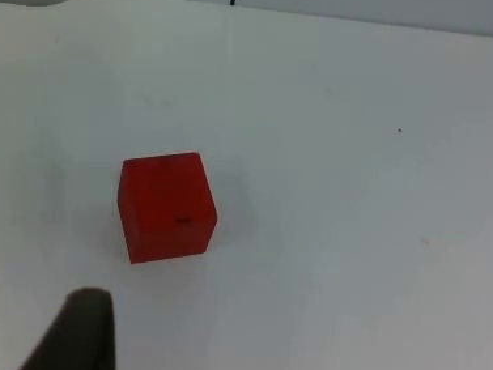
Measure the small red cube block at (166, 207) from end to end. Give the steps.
True span: about 6.5 cm
Opposite edges: (159, 157), (174, 257)
Span in the image = sqrt((174 - 159)^2 + (257 - 157)^2) = 101 px
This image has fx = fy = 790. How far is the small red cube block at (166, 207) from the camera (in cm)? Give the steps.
Depth = focal length * true span / span in the image = 790 * 6.5 / 101 = 50.8 cm
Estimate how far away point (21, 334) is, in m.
0.472
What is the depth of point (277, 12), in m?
0.666
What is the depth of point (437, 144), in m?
0.599
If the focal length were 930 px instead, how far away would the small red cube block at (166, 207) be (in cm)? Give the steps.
Depth = focal length * true span / span in the image = 930 * 6.5 / 101 = 59.9 cm
